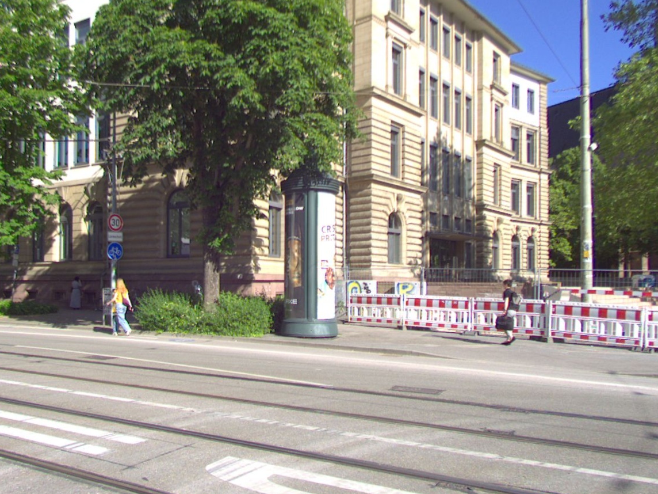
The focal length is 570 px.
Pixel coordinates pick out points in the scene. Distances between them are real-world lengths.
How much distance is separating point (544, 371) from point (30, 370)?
30.3 feet

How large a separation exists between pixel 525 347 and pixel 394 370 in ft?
19.8

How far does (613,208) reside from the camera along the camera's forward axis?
2871 centimetres

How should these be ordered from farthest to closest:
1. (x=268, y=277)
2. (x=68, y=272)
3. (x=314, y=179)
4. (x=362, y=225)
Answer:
(x=362, y=225), (x=68, y=272), (x=268, y=277), (x=314, y=179)

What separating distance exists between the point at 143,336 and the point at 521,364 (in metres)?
10.6

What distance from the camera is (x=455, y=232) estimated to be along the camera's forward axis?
40574 mm

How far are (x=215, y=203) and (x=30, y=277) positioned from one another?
1702 cm

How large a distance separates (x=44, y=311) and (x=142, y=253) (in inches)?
199

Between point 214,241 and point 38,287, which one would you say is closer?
point 214,241

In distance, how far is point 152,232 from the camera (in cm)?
2524

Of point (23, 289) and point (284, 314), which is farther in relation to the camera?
point (23, 289)

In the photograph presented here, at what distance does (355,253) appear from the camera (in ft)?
102

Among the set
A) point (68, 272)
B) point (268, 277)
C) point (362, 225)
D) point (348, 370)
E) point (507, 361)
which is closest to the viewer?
point (348, 370)

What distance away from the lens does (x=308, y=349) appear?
46.5 ft

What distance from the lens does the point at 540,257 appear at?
2112 inches

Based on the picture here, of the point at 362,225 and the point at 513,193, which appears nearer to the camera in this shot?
the point at 362,225

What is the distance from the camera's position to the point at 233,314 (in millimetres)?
16180

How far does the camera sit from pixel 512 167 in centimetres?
5143

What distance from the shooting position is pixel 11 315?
74.1 ft

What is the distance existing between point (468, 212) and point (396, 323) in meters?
24.8

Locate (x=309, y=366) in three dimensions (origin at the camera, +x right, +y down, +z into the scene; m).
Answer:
(-0.39, 2.17, 10.73)

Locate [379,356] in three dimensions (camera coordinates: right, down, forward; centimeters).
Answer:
(112, 241, 1318)

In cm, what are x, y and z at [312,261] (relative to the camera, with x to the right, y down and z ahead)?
(-49, 38, 1587)
